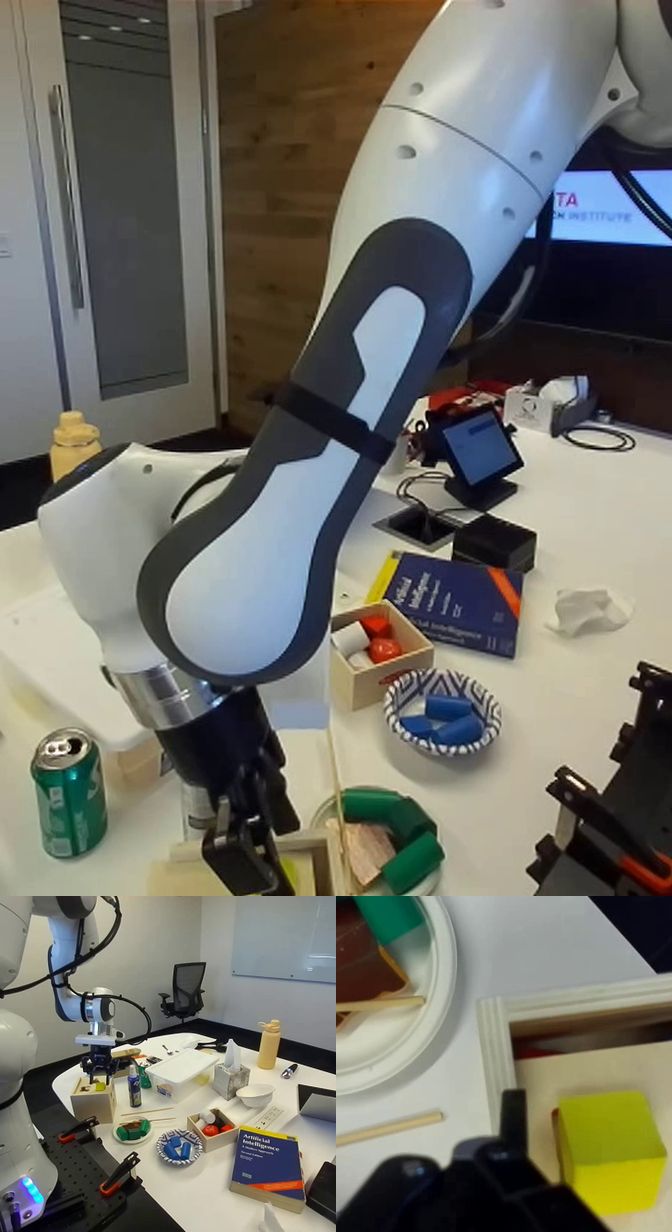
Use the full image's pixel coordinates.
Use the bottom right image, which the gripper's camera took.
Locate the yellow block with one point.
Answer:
(613, 1147)

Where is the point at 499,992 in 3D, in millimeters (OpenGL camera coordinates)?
(-3, 43, -324)

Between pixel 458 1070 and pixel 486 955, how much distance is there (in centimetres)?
7.1

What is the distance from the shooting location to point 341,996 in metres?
0.306

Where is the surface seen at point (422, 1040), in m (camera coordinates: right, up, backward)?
(-0.046, 0.014, -0.305)

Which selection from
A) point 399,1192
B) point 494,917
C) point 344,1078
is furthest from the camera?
point 494,917

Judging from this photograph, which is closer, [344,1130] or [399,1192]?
[399,1192]

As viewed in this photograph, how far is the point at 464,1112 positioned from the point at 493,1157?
200 millimetres

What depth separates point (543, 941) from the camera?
0.326m

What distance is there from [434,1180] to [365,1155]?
215mm

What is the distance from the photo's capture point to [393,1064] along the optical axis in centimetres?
30.4

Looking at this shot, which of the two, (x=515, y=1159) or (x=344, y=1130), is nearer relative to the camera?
(x=515, y=1159)

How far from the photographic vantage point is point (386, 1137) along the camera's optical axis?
31.8 centimetres

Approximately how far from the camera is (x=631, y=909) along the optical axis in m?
1.148

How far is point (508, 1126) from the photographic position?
13.8 cm

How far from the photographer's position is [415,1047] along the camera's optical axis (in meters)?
0.305

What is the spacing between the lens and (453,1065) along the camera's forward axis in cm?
32.1

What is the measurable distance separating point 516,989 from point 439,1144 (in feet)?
0.343
